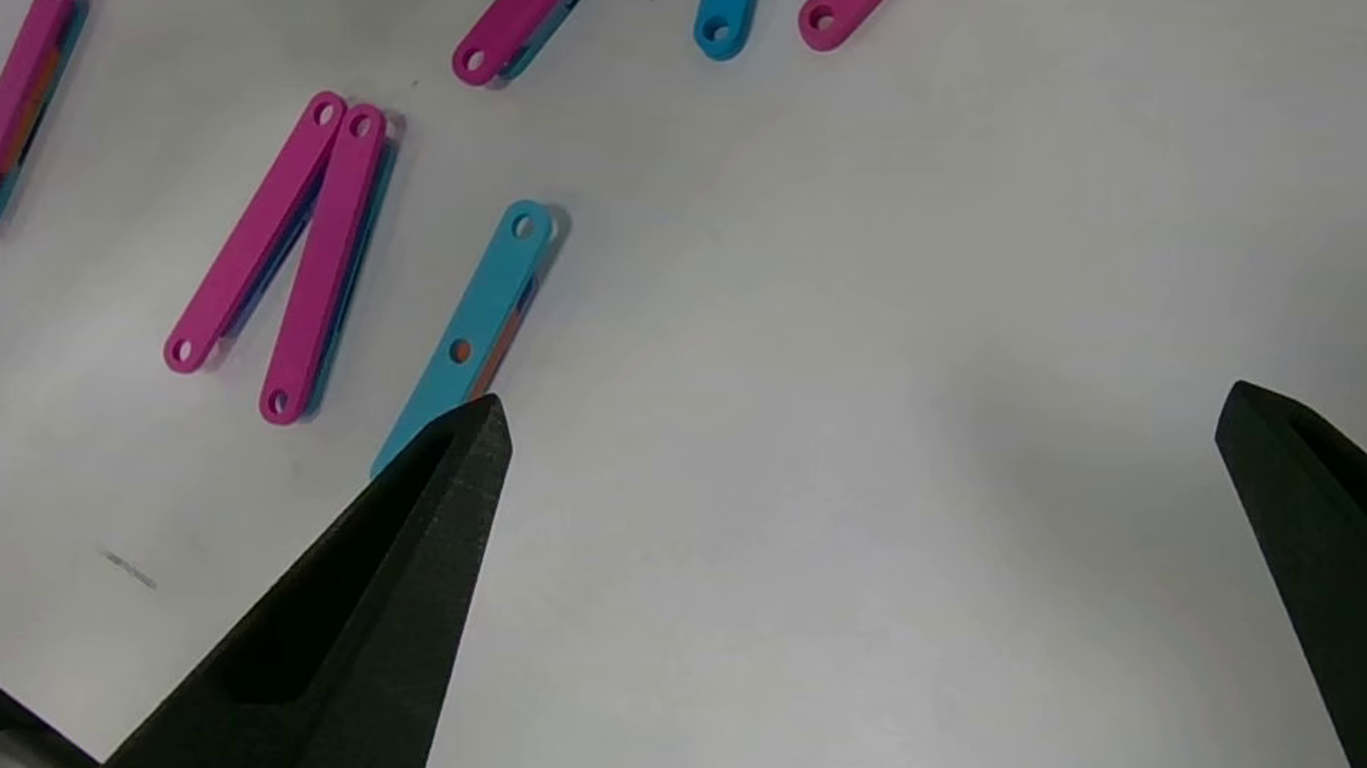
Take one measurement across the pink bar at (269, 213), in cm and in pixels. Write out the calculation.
True size ≈ 13.1 cm
Edge pixels: (176, 370), (339, 98)
Apparent size = sqrt((339 - 176)^2 + (370 - 98)^2) = 317 px
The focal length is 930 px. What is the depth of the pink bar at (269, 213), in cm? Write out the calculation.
Distance = focal length * true size / apparent size = 930 * 13.1 / 317 = 38.4 cm
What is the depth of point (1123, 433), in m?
0.274
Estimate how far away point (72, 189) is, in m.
0.421
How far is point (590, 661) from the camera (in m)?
0.312
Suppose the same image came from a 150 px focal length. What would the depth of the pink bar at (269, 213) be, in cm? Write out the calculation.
Distance = focal length * true size / apparent size = 150 * 13.1 / 317 = 6.2 cm
